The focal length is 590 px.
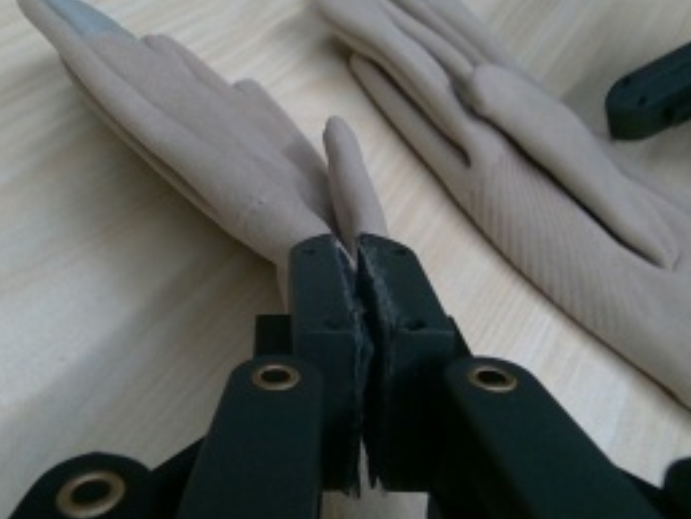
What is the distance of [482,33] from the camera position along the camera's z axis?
23.3 cm

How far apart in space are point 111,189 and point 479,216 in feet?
0.400

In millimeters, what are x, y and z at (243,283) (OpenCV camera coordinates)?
(-30, 7, 169)

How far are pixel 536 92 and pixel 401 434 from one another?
0.163 m

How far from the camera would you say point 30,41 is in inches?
7.23

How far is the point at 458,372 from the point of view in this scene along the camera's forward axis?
0.076 m

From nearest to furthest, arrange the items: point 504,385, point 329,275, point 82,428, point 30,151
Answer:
point 504,385
point 329,275
point 82,428
point 30,151

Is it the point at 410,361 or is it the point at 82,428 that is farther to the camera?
the point at 82,428

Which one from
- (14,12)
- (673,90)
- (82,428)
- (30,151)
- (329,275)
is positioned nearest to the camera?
(329,275)

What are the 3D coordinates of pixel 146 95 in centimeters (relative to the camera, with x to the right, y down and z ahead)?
(-5.7, -4.7, 16.2)

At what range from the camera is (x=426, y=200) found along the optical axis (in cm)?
21.1

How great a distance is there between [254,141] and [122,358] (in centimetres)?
7.5

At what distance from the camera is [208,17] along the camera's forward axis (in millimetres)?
218

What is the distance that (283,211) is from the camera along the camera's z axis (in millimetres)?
147

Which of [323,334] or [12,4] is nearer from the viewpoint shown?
[323,334]

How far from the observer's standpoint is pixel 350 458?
84mm

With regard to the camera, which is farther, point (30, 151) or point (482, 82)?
point (482, 82)

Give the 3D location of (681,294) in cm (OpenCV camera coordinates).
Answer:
(11.7, 1.2, 21.5)

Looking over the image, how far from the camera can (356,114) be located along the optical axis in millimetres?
220

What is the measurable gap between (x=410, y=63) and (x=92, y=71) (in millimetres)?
108

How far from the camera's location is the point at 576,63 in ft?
0.947

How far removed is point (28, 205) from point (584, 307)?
7.02 inches
